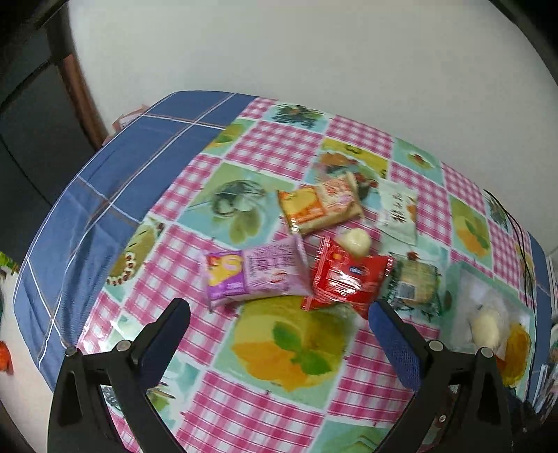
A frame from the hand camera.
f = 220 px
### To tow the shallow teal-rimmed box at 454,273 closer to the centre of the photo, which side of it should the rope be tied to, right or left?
left

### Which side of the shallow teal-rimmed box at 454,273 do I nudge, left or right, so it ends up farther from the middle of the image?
left

